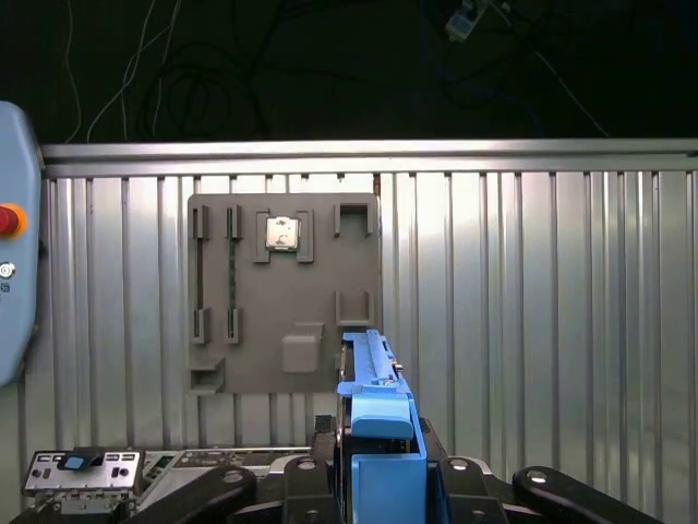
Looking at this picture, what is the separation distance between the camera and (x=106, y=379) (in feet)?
1.566

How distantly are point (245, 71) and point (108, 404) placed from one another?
1126 millimetres

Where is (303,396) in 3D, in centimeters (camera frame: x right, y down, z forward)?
(-5.0, 14.3, 47.8)

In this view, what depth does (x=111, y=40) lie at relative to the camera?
1.314 meters

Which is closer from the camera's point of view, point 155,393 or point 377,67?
point 155,393

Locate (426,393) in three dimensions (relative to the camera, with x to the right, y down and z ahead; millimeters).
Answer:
(88, 141, 485)

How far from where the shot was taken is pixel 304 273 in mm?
469

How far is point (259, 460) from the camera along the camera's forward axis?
1.442 feet

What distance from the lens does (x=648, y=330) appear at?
0.492 m

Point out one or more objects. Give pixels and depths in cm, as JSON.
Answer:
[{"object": "grey fixture plate", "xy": [252, 321], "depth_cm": 46.8}, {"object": "disk", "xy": [378, 409], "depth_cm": 12.3}]

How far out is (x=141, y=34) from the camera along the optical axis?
4.311 ft

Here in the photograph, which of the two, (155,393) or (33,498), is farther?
(155,393)

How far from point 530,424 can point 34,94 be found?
5.245 ft

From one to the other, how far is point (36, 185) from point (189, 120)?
0.955 m

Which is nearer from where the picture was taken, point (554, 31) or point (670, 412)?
point (670, 412)

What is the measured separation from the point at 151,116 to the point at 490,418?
4.233 feet

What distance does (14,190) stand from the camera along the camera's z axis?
0.437 meters

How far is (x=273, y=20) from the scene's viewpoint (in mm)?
1314
